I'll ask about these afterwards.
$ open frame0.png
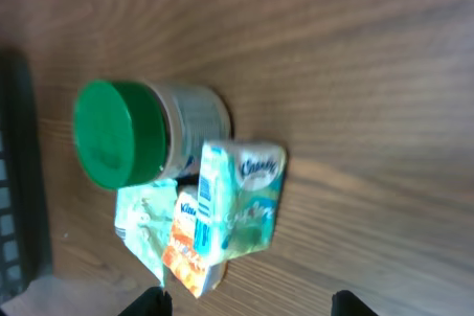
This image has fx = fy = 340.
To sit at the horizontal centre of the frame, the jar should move right.
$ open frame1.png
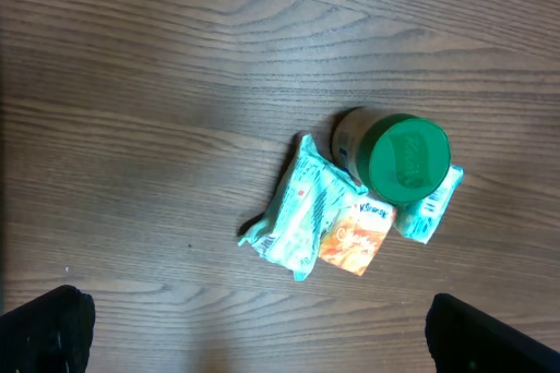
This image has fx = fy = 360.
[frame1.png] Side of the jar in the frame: right.
